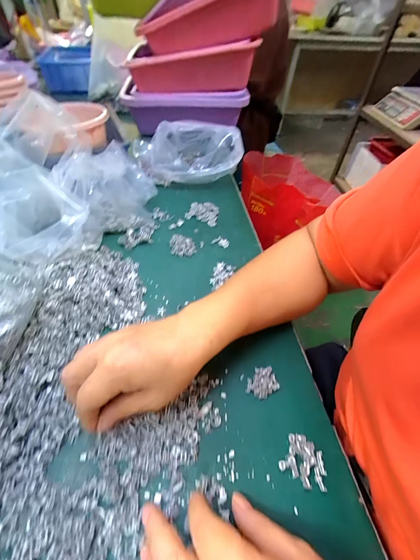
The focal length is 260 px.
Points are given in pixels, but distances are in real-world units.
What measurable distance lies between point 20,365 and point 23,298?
64 mm

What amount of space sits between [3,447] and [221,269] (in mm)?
277

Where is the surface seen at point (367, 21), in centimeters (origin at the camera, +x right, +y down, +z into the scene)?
(71.7, -117.6, 116.6)

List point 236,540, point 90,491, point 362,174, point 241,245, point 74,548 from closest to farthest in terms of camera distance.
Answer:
1. point 236,540
2. point 74,548
3. point 90,491
4. point 241,245
5. point 362,174

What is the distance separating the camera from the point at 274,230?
0.814 m

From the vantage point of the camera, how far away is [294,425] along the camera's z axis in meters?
0.231

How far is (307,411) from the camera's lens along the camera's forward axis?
9.41 inches

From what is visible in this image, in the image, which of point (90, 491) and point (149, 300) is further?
point (149, 300)

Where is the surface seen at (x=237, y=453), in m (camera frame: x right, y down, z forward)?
(0.024, 0.148, 0.217)

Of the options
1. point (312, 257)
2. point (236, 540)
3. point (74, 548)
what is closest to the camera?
point (236, 540)

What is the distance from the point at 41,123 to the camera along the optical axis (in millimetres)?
388

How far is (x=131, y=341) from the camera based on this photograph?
19.7 cm

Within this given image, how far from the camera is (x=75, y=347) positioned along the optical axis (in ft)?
0.882

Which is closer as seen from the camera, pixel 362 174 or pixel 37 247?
pixel 37 247

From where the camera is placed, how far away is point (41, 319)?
26.6cm

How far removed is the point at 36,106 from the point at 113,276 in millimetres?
280

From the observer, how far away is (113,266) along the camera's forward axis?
1.114ft

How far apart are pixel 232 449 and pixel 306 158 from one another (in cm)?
201.6

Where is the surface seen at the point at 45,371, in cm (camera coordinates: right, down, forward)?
(-15.7, 8.7, 24.5)

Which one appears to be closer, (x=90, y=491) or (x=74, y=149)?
(x=90, y=491)

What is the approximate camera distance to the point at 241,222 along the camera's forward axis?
17.06 inches

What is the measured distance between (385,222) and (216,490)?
247mm

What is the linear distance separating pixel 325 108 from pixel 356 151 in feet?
2.832
